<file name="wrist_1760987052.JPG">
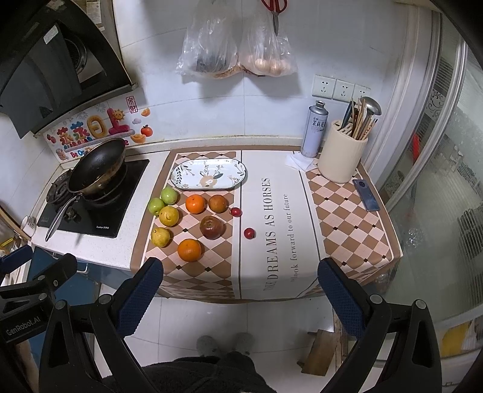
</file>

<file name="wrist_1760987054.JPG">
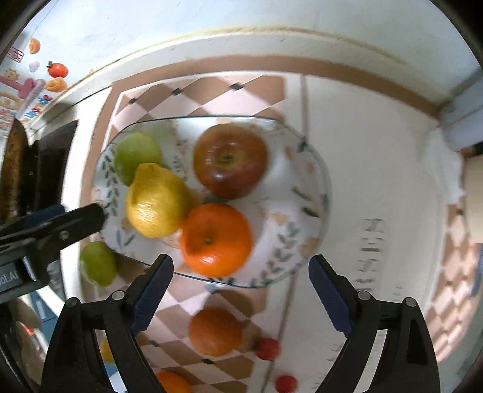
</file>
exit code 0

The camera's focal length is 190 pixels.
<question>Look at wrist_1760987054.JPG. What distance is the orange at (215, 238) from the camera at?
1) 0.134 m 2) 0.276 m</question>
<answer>1)</answer>
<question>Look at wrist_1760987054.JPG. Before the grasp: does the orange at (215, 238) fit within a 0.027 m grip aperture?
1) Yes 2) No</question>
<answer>2)</answer>
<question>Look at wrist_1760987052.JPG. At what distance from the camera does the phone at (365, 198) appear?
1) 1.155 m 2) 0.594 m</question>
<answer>2)</answer>
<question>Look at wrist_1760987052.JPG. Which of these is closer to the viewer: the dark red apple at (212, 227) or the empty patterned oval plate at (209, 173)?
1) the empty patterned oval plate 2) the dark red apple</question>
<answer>2)</answer>
